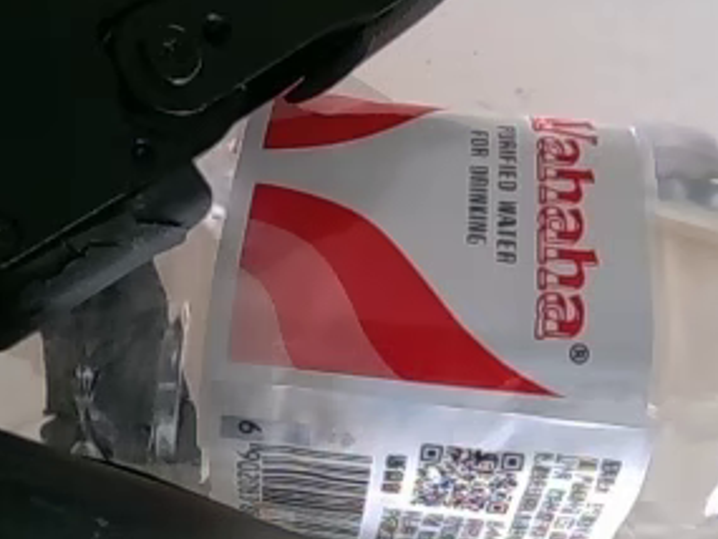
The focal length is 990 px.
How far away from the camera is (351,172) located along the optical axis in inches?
3.95

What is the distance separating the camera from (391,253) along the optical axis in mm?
98

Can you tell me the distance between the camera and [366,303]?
0.316 ft

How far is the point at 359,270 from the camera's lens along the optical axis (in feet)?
0.319
